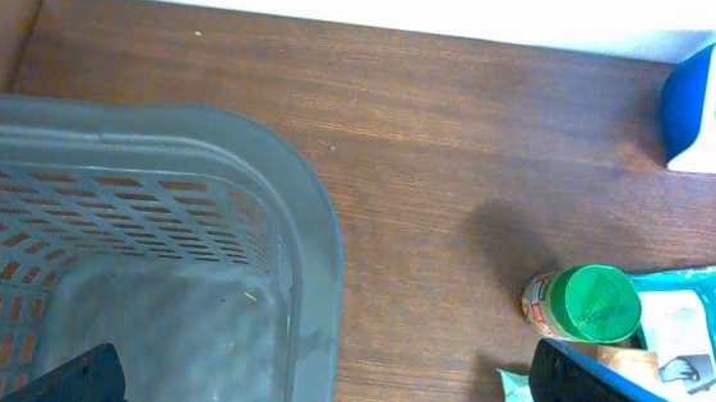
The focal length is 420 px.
Input: Left/right offset of the green cap with respect to the end effector?
Output: Right 0.229 metres.
Input: Measure the sideways offset of the basket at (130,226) from the jaws.
Output: Left 0.143 metres.
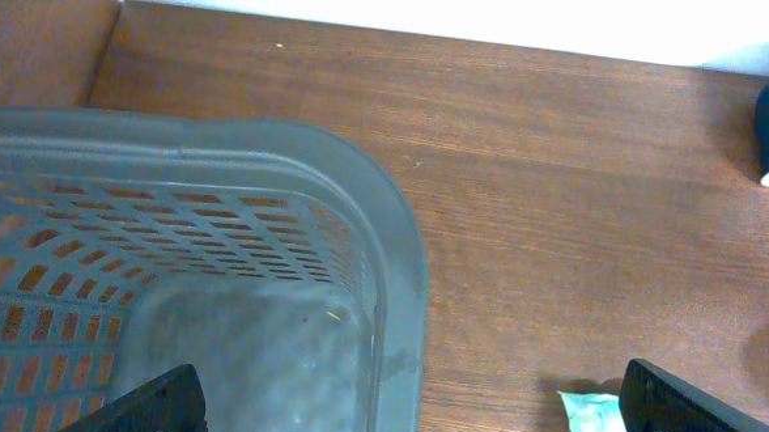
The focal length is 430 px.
Input: Left/right offset of the grey basket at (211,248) with respect to the end effector?
Output: Left 0.154 metres.
